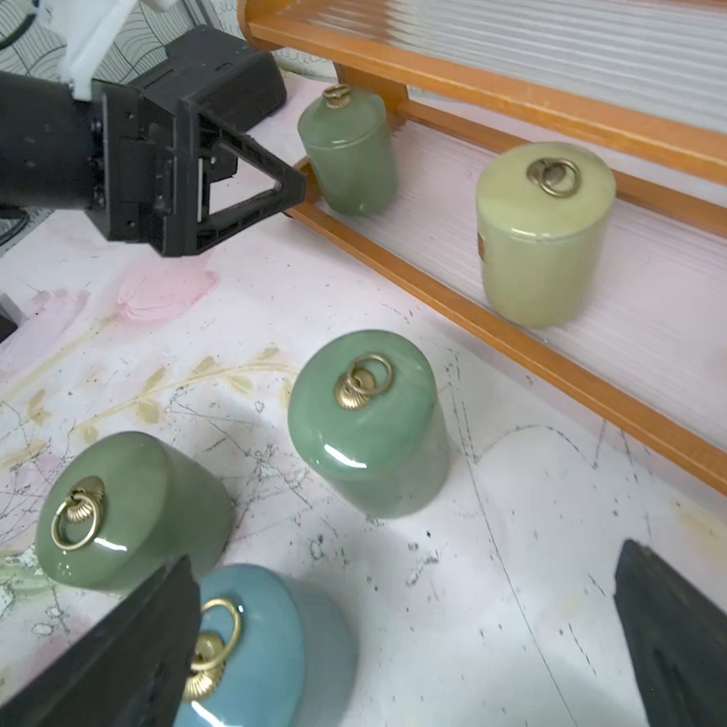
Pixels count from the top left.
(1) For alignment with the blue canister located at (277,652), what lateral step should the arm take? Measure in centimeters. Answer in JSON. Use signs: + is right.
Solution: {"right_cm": -5.2}
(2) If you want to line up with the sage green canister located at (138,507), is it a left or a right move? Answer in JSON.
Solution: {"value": "left"}
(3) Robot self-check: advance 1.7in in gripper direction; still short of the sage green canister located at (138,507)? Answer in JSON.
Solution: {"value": true}
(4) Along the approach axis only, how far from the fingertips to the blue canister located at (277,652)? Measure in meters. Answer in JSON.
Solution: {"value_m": 0.040}
